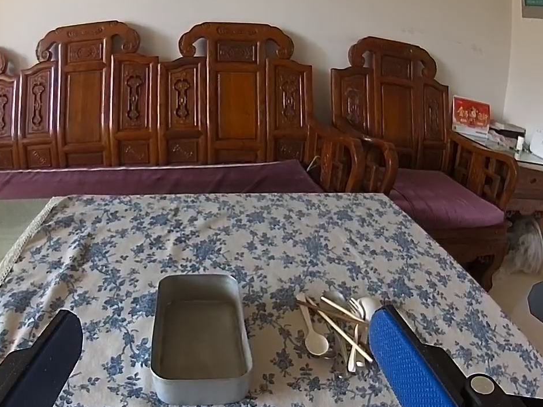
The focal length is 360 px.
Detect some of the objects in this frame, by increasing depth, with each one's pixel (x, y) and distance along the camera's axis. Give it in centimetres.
1. gray metal tray: [201, 354], 47.3 cm
2. spoon: [315, 343], 48.3 cm
3. spoon: [368, 305], 53.4 cm
4. carved wooden sofa: [389, 97], 158.2 cm

